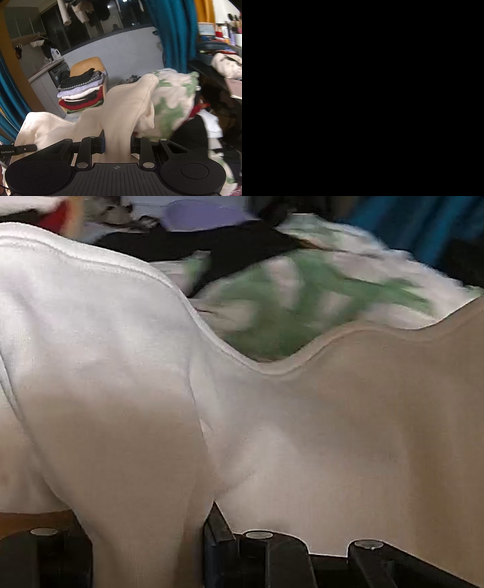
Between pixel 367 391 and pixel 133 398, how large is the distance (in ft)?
0.298

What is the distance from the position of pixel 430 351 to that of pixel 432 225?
0.845 m

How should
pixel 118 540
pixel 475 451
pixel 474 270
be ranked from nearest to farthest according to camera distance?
pixel 118 540, pixel 475 451, pixel 474 270

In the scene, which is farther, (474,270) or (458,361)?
(474,270)

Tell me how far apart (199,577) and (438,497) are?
100mm

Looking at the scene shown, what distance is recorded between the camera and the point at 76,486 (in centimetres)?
12.1

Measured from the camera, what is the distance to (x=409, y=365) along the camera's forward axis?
0.631ft

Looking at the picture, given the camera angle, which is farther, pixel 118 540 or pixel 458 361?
pixel 458 361

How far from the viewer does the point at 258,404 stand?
169 mm

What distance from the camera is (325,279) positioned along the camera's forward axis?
701 millimetres

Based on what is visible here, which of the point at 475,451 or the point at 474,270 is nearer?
the point at 475,451

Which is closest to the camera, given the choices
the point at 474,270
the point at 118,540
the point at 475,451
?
the point at 118,540

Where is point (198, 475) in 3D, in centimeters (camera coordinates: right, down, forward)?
(-1.2, 2.3, 13.9)

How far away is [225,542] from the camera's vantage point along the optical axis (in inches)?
4.45

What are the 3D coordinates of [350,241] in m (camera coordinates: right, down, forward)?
(0.214, -0.284, 0.914)

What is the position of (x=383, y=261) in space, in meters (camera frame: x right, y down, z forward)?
(0.220, -0.197, 0.734)

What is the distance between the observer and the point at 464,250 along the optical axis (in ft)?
2.956

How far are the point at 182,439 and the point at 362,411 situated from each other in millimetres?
75

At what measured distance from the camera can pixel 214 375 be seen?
163mm

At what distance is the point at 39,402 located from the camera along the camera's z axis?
12.6 cm

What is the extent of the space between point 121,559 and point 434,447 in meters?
0.125

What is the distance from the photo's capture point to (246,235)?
89.1 centimetres

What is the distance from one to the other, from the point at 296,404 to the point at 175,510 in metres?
0.064
